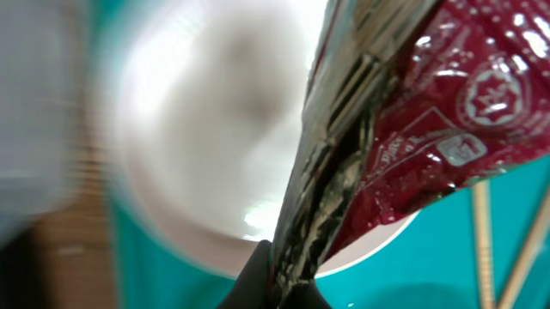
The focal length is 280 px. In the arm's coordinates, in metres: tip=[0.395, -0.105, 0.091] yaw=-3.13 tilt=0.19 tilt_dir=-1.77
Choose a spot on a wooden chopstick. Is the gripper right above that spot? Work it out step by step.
Wooden chopstick: pixel (516, 281)
Spot straight below the gripper: (268, 168)
Error right in the image ~ 0.193 m
Error up in the image ~ -0.094 m
Image right, in the arm's axes = (cos(yaw), sin(yaw)) = (cos(-3.13), sin(-3.13)) = (-1.000, -0.012)
Image up, in the arm's axes = (-sin(yaw), cos(yaw)) = (0.012, -1.000)
Move = error right * image right + error up * image up = 0.193 * (-1.000, -0.012) + (-0.094) * (0.012, -1.000) = (-0.194, 0.092) m
Goal = tip + move = (0.395, -0.105) + (-0.194, 0.092) = (0.201, -0.013) m
Length of the move = sqrt((-0.194)**2 + 0.092**2) = 0.215 m
Lined up (within 0.02 m)? 0.215 >= 0.02, so no
